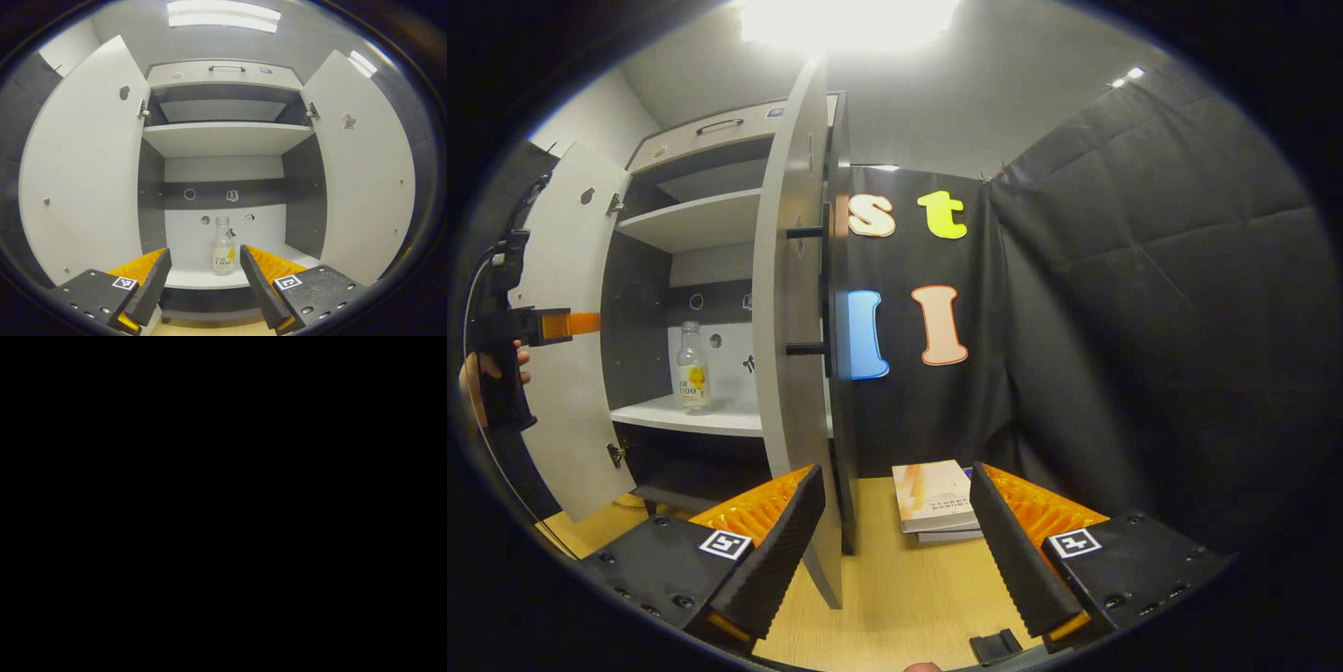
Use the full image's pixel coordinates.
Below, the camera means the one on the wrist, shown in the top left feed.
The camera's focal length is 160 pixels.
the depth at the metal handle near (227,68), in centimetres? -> 40.2 centimetres.
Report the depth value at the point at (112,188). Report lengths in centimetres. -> 20.1 centimetres.
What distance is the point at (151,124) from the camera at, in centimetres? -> 39.0 centimetres.
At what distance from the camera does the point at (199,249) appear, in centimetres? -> 53.9 centimetres.
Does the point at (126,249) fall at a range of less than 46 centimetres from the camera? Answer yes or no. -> Yes.
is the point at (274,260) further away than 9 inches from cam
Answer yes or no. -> No.
